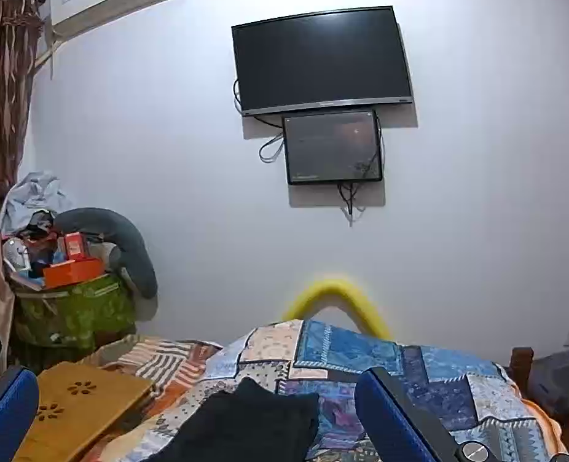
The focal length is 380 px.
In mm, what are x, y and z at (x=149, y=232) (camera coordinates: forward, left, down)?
(1836, 680, 3)

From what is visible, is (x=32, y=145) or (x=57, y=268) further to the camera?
(x=32, y=145)

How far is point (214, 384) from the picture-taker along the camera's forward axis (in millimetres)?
800

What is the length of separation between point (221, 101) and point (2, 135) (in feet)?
4.12

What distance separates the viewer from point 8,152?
1.71 metres

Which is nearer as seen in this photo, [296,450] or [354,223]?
[296,450]

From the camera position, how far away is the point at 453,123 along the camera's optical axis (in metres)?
1.50

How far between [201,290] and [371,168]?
987 mm

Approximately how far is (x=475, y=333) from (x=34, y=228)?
2.29m

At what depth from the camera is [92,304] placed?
59.69 inches

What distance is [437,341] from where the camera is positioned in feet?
5.30

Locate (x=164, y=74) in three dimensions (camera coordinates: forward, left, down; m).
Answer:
(1.730, 0.561, -0.799)

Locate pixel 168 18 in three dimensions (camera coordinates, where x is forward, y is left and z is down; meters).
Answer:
(1.688, 0.532, -1.121)

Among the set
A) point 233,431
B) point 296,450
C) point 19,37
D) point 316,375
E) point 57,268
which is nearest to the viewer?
point 296,450

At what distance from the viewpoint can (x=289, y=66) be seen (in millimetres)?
1529

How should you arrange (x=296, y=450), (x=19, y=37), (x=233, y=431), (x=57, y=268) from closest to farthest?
1. (x=296, y=450)
2. (x=233, y=431)
3. (x=57, y=268)
4. (x=19, y=37)

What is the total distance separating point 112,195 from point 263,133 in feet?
2.85

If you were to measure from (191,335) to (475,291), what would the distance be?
4.628ft

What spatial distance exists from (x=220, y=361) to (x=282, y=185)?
3.150 feet

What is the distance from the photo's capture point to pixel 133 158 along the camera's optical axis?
181.4 centimetres

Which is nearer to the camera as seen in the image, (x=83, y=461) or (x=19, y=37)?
(x=83, y=461)

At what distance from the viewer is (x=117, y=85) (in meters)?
1.79

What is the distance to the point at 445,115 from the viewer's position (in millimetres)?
1498
